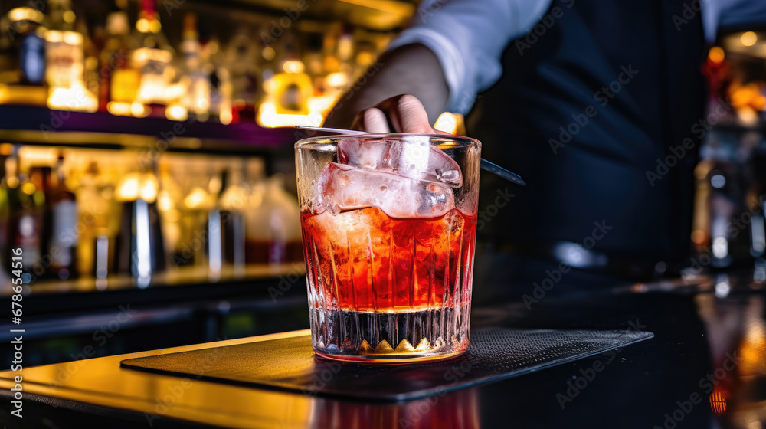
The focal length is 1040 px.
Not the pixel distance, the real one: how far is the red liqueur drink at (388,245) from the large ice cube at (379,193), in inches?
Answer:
Straight line: 1.0 inches.
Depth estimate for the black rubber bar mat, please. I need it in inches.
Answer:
Its depth is about 17.1 inches.
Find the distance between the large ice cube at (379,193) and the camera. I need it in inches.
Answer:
Roughly 19.0 inches from the viewpoint.
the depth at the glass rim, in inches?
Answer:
Approximately 18.6 inches.
